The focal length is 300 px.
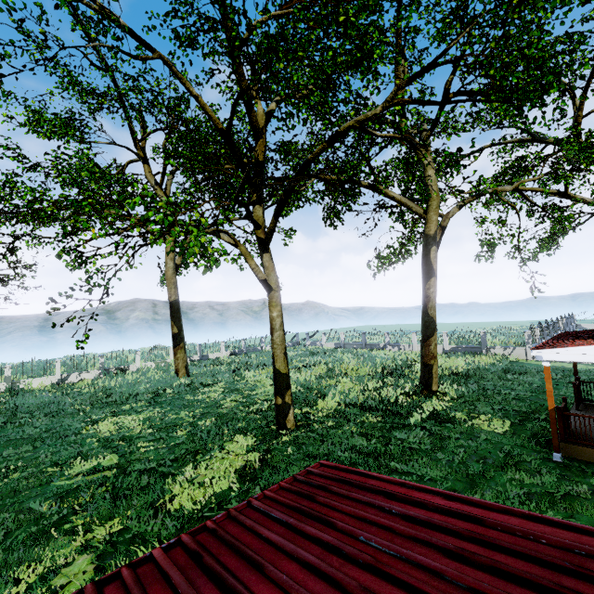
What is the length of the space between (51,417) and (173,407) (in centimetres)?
668

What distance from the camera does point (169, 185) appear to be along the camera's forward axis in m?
26.6

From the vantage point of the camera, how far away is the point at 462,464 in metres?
8.71

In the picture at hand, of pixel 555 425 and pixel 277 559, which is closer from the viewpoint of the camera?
pixel 277 559

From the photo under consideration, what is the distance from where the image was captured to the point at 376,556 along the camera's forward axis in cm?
158

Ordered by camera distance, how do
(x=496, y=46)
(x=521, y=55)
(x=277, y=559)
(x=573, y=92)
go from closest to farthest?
1. (x=277, y=559)
2. (x=521, y=55)
3. (x=496, y=46)
4. (x=573, y=92)

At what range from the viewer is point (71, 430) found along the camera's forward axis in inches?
544

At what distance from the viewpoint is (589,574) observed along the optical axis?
49.6 inches

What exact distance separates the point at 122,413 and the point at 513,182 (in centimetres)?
4077

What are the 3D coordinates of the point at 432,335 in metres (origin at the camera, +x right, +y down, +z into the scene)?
(7.12, 2.03, 15.66)

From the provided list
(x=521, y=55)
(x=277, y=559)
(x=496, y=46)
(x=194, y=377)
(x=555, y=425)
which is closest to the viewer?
(x=277, y=559)

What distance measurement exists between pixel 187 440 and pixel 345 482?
11.3 m

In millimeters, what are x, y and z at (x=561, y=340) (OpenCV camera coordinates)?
(8946, 1462, 10062)

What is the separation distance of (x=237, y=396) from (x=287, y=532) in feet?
56.9

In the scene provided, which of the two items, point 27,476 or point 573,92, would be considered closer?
point 27,476

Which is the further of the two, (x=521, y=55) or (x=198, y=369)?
(x=198, y=369)

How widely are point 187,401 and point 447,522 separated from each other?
721 inches

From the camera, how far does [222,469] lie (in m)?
9.14

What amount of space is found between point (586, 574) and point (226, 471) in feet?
31.2

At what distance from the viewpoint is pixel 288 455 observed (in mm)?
9938

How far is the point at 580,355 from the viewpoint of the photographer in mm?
8180

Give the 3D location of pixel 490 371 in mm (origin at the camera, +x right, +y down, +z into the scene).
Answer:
(12960, 5004, 19891)

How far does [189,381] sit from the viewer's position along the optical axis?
75.1 ft
